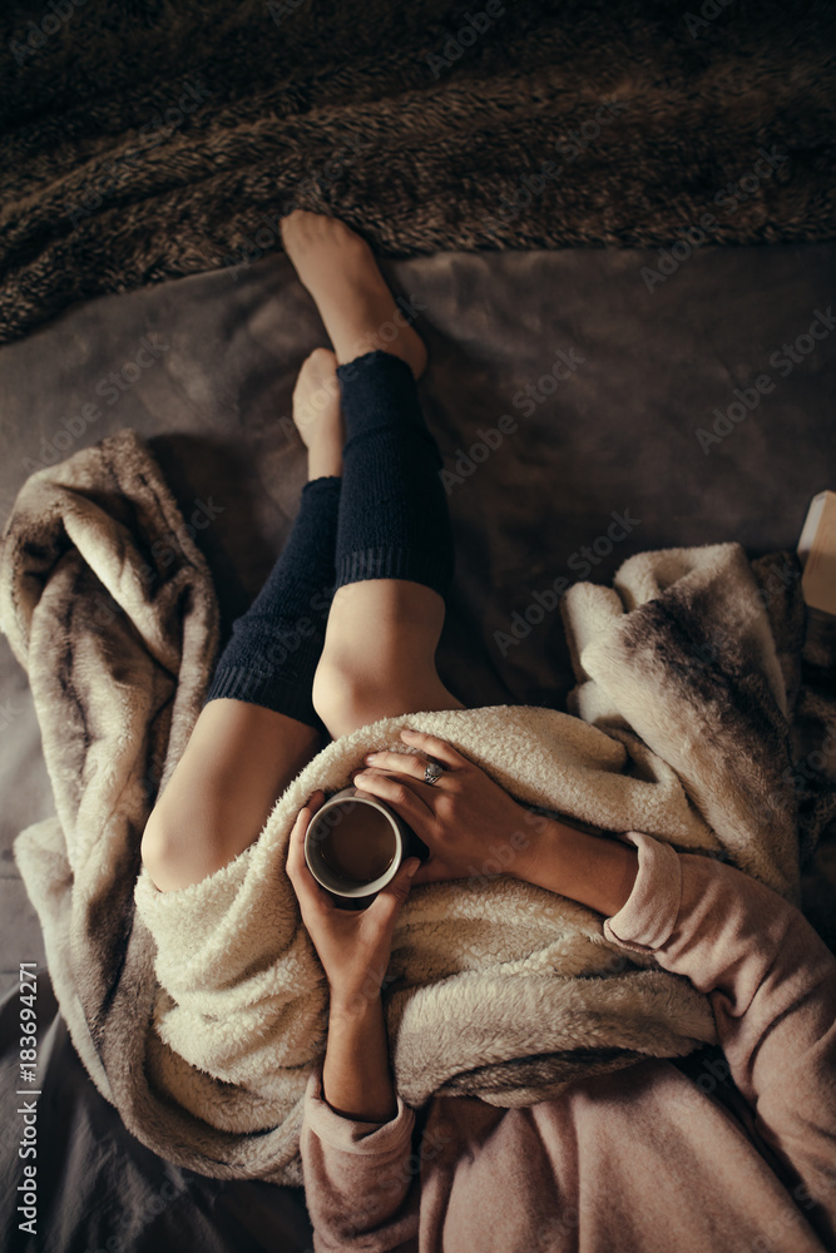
please estimate depth for the white ceramic mug
In inches, please. Answer: 25.0
Tell me the distance from the viewpoint to the navy knitted leg warmer at pixel (287, 615). In inches, please. Answer: 30.9
The white ceramic mug at pixel (327, 825) and the navy knitted leg warmer at pixel (287, 615): distance? In inches, please. Answer: 9.4
Is the surface at (667, 233) more than 14 inches from where the picture was taken? Answer: Yes.
Let me check the distance from the surface at (28, 347) to the surface at (211, 228). In inches, please. Answer: 10.8
